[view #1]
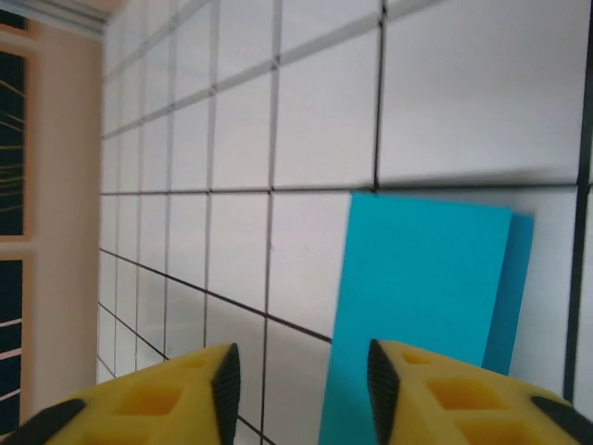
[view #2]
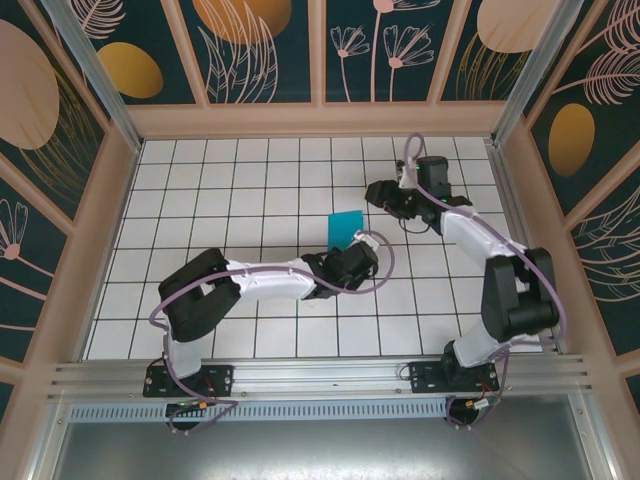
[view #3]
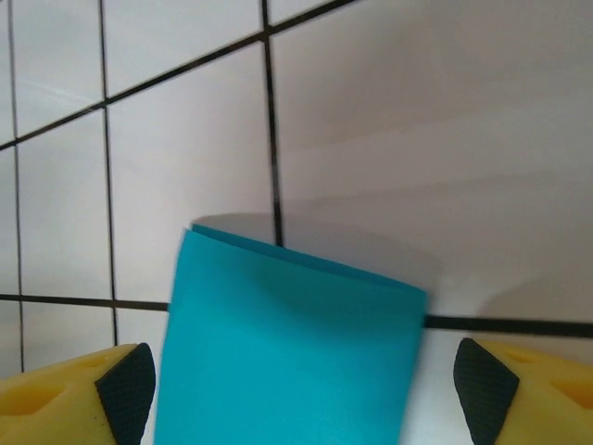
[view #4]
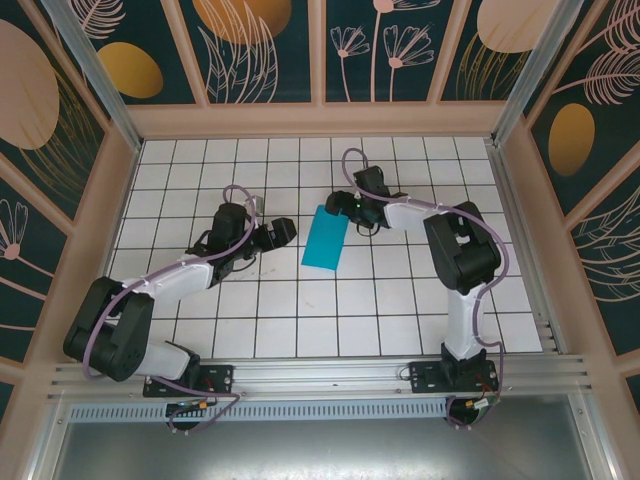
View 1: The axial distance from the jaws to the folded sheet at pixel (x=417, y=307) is 3 inches.
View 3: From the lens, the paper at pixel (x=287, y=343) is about 5 inches away.
